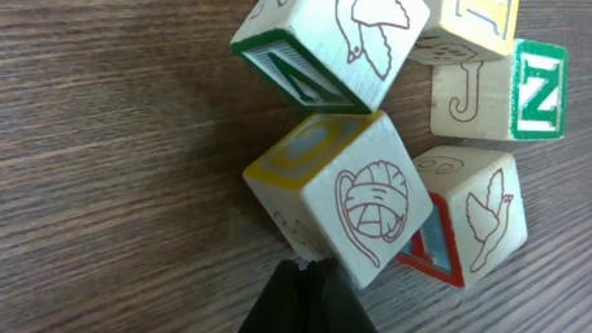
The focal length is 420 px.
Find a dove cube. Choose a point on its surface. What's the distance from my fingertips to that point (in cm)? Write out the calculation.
Where the fingertips would meet: pixel (306, 280), depth ≈ 9.5 cm
Dove cube: pixel (479, 215), depth ≈ 11.5 cm
Forward = object depth - fingertip depth = 11.5 - 9.5 = 2.0 cm
Right of the fingertips ≈ 4.7 cm
Down from the fingertips ≈ -1.1 cm
Distance = √(forward² + right² + down²) = √(2.0² + 4.7² + (-1.1)²) = 5.2 cm
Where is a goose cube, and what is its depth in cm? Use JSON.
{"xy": [336, 20], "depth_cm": 8.6}
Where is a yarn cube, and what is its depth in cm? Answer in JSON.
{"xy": [349, 208], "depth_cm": 9.1}
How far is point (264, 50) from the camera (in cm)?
9.6
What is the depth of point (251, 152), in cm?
11.1
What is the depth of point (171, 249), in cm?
10.1
